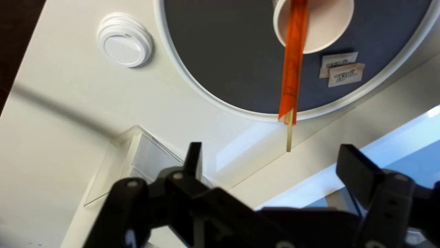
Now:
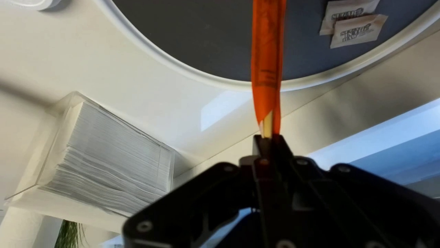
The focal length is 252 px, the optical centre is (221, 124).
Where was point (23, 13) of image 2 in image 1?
[118, 69]
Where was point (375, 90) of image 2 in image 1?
[367, 118]
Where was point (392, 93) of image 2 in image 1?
[379, 119]
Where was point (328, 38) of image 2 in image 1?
[325, 80]
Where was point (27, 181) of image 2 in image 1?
[103, 190]
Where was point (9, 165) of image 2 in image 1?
[64, 194]
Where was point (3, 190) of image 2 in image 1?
[49, 222]
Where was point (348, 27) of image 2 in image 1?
[339, 72]
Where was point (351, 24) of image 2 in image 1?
[341, 69]
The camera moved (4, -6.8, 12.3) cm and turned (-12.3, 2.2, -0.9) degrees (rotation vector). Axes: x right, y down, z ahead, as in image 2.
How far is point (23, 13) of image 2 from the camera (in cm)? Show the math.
Match in image 1: (118, 69)
Lens distortion: small
Corrected for the turn = (118, 69) rotated by (12.3, -2.2, 0.9) degrees = (100, 5)
Parallax in x = 100 - 23 = 77 px
Pixels from centre = 100 - 221 = -121 px
Depth = (focal length · move right - pixels from centre · move ahead) / parallax = (252 · 4 - (-121) · 12.3) / 77 = (1008 - (-1488.3)) / 77 = 2496.3 / 77 = 32.4 cm
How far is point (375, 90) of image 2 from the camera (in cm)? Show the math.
Match in image 1: (367, 118)
Lens distortion: small
Corrected for the turn = (367, 118) rotated by (12.3, -2.2, 0.9) degrees = (359, 66)
Parallax in y = 66 - 90 = -24 px
Pixels from centre = 66 - 124 = -58 px
Depth = (focal length · move down - pixels from centre · move ahead) / parallax = (252 · (-6.8) - (-58) · 12.3) / (-24) = (-1713.6 - (-713.4)) / (-24) = -1000.2 / (-24) = 41.7 cm
